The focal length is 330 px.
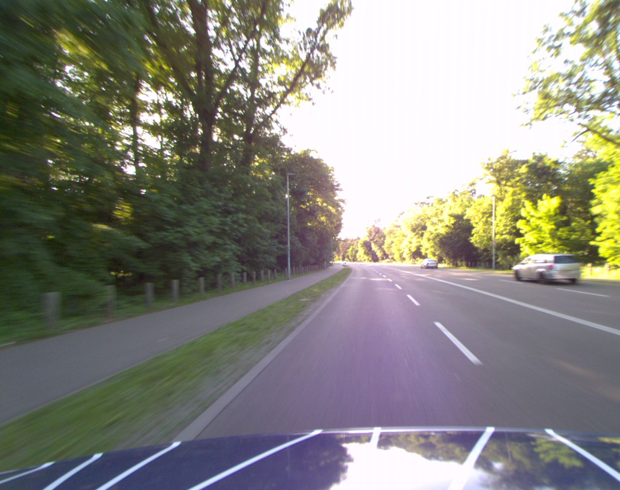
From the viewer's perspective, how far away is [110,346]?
25.1 feet

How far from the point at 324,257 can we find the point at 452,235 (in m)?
20.2

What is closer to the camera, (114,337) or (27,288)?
(114,337)

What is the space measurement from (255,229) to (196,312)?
8959 mm

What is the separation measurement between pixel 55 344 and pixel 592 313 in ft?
40.9

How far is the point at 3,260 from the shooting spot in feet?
34.0

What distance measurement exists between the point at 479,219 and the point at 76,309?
130 ft

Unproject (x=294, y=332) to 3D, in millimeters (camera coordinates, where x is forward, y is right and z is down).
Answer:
(8127, -283, 2087)

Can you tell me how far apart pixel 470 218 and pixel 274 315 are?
4508cm

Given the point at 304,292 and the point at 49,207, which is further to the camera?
the point at 304,292

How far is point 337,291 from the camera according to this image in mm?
17498

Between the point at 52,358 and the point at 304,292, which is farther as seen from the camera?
the point at 304,292

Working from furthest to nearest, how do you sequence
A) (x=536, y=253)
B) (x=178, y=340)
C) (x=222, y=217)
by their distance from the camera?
(x=536, y=253) > (x=222, y=217) > (x=178, y=340)

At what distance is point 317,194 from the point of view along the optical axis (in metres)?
42.6

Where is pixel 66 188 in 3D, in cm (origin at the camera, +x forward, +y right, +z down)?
(1218, -721, -169)

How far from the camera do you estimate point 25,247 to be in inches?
422

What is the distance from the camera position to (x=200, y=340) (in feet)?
25.5

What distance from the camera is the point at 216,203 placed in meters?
17.9

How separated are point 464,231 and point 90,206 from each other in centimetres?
4423

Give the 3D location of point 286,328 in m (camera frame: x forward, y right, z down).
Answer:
(8.59, -0.50, 2.09)

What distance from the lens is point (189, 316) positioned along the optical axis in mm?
11073

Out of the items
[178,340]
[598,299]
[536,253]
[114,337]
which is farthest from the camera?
[536,253]

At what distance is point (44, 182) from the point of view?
1100 centimetres
